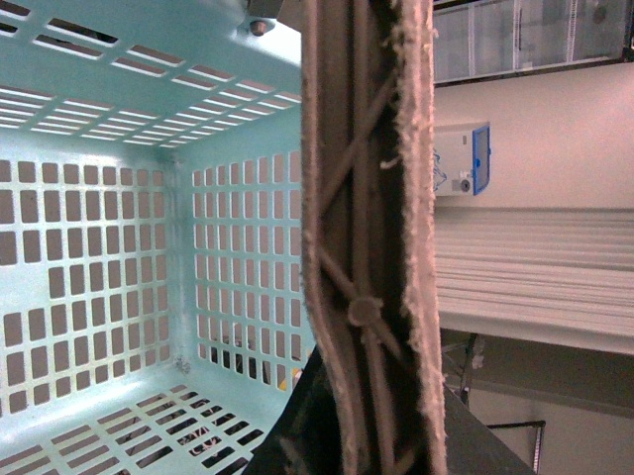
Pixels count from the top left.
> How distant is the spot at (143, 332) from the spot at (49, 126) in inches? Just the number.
7.3
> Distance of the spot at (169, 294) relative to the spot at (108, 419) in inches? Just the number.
4.4
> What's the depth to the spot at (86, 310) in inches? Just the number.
12.3
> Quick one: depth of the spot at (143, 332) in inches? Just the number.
13.9
